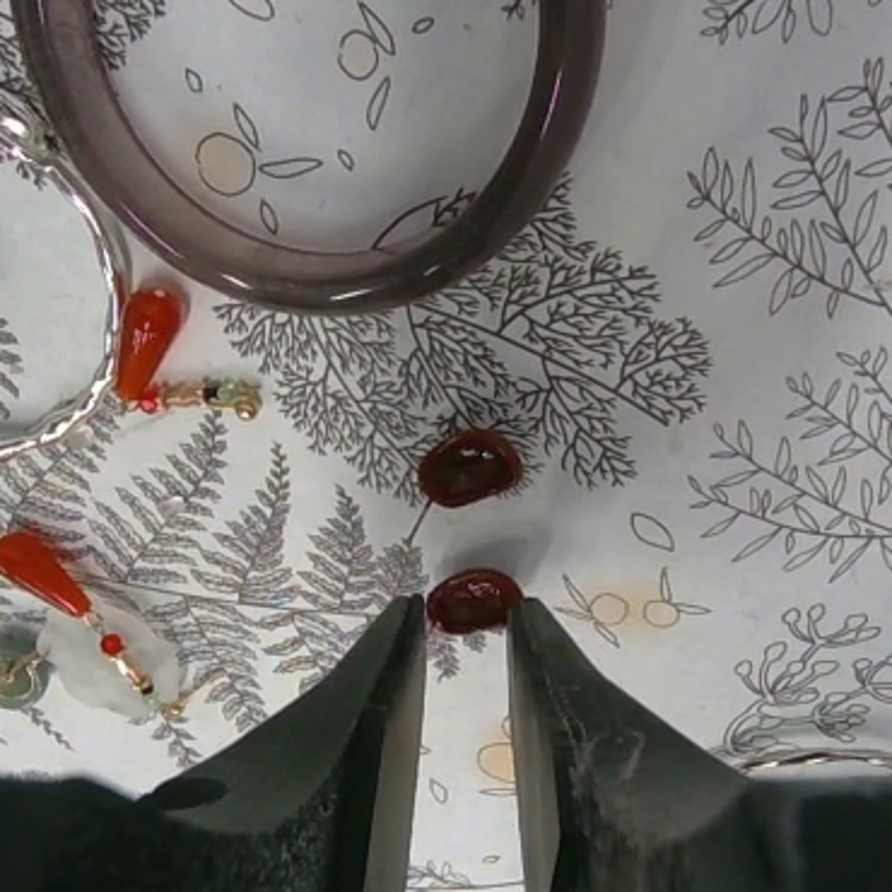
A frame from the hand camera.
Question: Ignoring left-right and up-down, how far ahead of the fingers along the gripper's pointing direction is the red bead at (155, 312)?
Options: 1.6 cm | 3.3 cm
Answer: 3.3 cm

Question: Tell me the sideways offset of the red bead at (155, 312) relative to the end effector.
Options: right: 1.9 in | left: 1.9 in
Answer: left: 1.9 in

